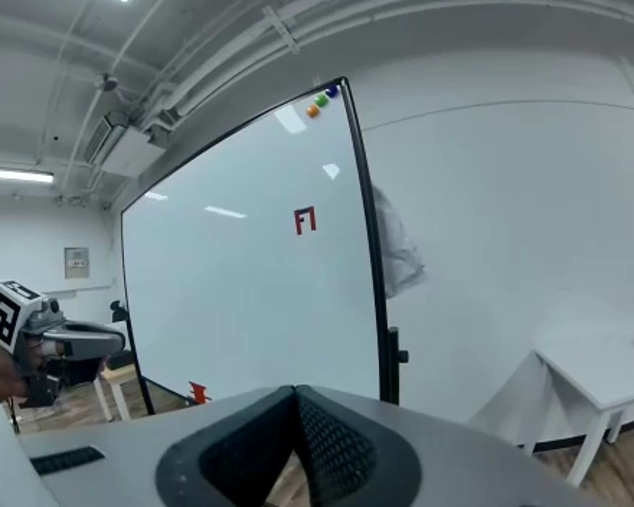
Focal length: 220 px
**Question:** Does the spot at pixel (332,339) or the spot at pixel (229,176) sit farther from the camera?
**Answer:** the spot at pixel (229,176)

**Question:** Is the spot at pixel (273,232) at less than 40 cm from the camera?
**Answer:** no

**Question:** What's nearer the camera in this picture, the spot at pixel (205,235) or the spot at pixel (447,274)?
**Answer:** the spot at pixel (205,235)

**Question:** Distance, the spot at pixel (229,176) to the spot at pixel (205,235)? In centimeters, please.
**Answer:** 19.0 cm

